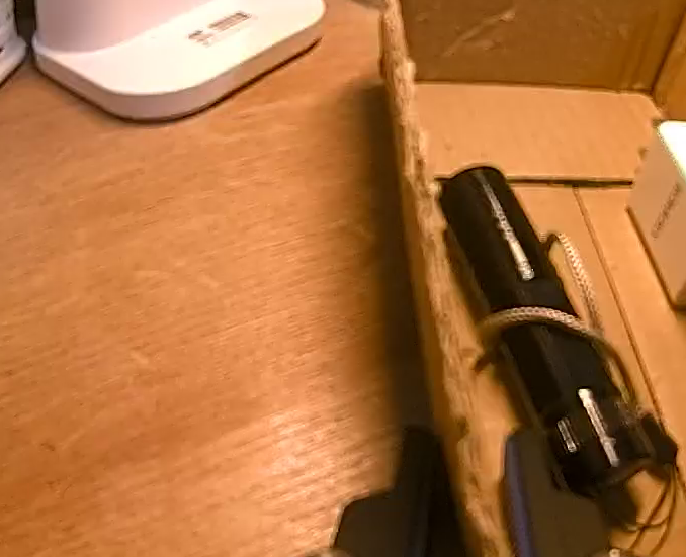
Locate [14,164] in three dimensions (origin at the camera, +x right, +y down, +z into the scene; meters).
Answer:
(-0.110, -0.037, 0.183)

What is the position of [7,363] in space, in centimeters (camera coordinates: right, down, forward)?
(-8.4, 2.0, 13.7)

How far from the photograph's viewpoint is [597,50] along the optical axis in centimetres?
20.7

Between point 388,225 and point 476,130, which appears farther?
point 476,130

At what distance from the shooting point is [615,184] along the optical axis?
0.614ft

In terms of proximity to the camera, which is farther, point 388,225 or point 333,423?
point 388,225

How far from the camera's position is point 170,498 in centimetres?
12.0

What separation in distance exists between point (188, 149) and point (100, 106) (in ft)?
0.137

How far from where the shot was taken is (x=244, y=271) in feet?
0.523

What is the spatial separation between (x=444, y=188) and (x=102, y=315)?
0.305ft

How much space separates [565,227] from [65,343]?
14.1cm

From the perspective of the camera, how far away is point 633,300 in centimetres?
15.6

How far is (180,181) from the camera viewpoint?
18.0cm

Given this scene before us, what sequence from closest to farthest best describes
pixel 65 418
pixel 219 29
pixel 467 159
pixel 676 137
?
pixel 65 418 < pixel 676 137 < pixel 467 159 < pixel 219 29

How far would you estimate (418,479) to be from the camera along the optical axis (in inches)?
4.07

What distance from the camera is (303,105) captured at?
0.679ft

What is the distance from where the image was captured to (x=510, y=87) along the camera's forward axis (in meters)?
0.216

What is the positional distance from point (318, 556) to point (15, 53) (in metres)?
0.224

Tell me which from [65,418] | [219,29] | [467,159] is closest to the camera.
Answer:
[65,418]

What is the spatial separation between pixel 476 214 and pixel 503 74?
9.3 centimetres

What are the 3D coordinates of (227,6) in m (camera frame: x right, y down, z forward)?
(-0.050, -0.108, 0.230)

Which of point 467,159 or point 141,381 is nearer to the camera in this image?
point 141,381

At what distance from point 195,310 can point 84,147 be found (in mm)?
80
